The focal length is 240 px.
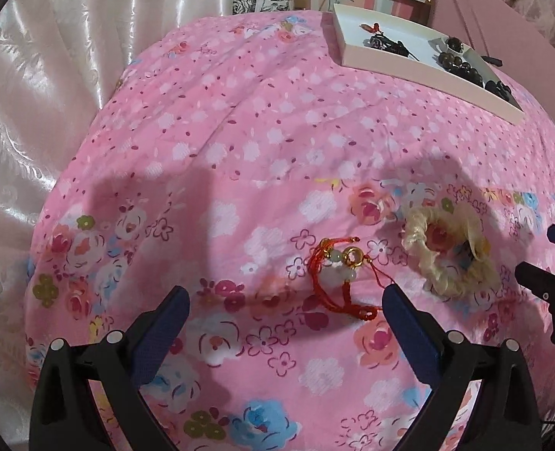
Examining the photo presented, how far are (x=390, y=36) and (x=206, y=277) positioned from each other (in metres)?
0.483

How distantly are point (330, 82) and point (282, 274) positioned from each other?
0.208 metres

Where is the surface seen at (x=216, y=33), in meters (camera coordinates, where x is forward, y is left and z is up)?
(0.283, 0.102, 0.313)

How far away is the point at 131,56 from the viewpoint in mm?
281

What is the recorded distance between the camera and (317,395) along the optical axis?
0.377 ft

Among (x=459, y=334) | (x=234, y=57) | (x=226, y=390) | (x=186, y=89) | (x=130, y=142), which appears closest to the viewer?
(x=459, y=334)

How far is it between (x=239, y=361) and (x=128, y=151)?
17.4 centimetres

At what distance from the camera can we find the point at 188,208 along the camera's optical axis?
5.49 inches

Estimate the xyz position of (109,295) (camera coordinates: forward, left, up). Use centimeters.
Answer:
(13.7, 12.4, -5.2)

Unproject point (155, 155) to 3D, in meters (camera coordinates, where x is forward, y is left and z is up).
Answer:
(0.171, 0.101, 0.057)

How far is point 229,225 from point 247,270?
3.3 cm

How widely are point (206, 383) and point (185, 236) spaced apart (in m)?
0.094

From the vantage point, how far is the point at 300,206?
0.531 ft

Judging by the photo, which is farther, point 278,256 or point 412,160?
point 412,160

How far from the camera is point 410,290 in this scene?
135 mm

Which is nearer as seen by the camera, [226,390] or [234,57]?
[226,390]

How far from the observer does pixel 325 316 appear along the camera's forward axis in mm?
133

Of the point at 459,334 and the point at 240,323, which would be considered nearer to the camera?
the point at 459,334

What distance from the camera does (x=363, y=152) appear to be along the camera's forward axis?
180mm

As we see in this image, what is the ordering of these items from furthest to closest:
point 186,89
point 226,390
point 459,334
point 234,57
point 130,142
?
point 234,57, point 186,89, point 130,142, point 226,390, point 459,334

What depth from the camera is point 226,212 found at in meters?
0.160

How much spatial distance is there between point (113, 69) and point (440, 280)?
0.462 metres

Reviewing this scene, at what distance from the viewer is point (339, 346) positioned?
126 mm
